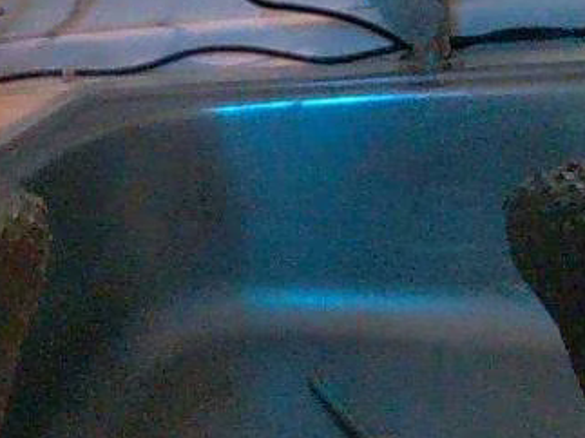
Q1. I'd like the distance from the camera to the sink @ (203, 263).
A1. About 507 millimeters

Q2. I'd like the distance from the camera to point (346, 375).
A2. About 485 millimeters

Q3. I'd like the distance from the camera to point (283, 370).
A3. About 491 millimeters

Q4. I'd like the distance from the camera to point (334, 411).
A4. About 459 millimeters

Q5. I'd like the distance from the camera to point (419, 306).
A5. About 512 millimeters

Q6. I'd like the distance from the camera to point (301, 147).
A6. About 488 millimeters

